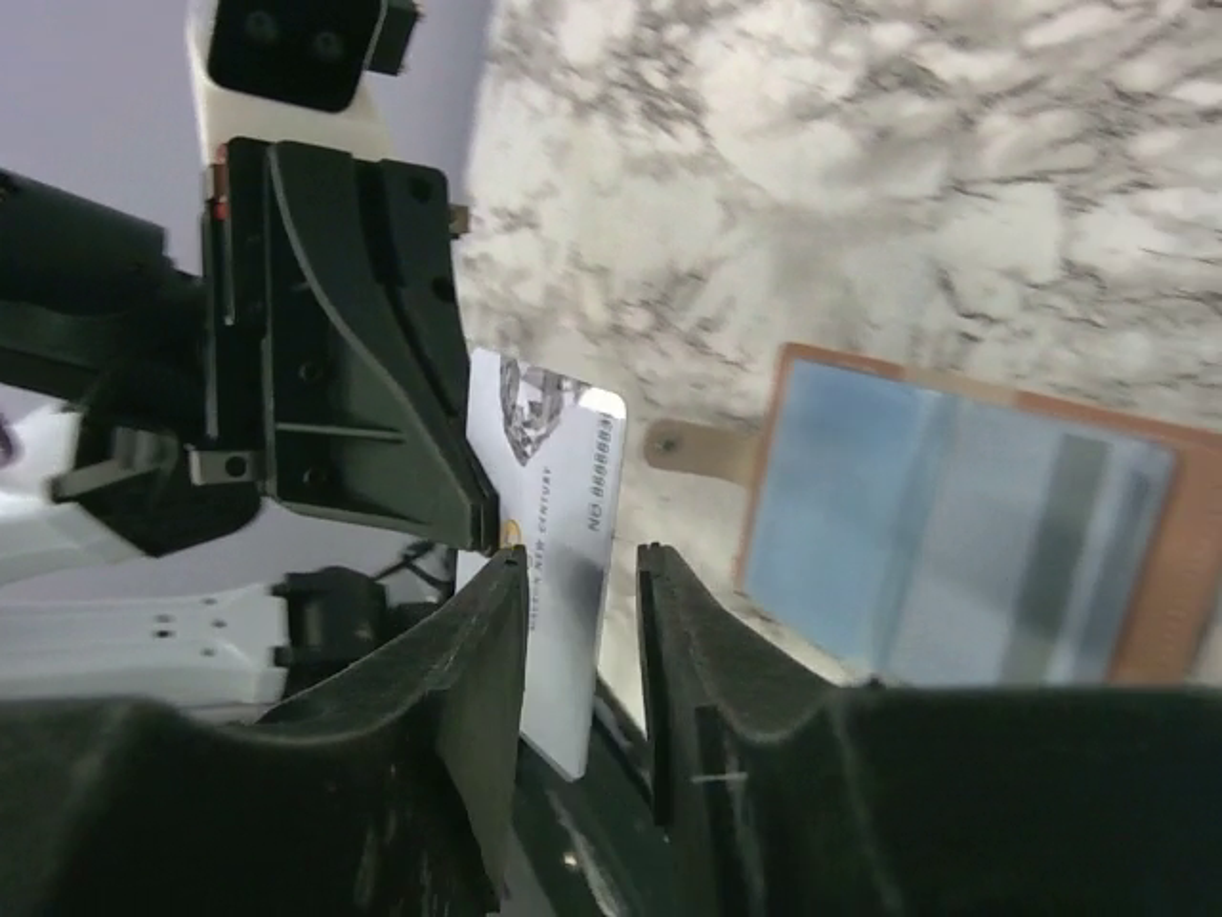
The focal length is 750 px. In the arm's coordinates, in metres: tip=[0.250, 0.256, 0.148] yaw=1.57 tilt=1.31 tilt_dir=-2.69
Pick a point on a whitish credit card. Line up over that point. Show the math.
Whitish credit card: at (545, 430)
Where the gripper would land: (587, 562)
Gap right in the picture ≈ -0.006 m
Gap up in the picture ≈ 0.027 m
Picture right, in the arm's axes = (cos(yaw), sin(yaw)) = (cos(1.57), sin(1.57)) = (0.001, 1.000)
Picture up, in the arm's axes = (-sin(yaw), cos(yaw)) = (-1.000, 0.001)
Move = gap right × picture right + gap up × picture up = -0.006 × (0.001, 1.000) + 0.027 × (-1.000, 0.001) = (-0.027, -0.006) m
Goal = tip + move = (0.250, 0.256) + (-0.027, -0.006) = (0.223, 0.250) m
Length of the move = √((-0.027)² + (-0.006)²) = 0.028 m
Already lined up (within 0.02 m)? 0.028 ≥ 0.02, so no
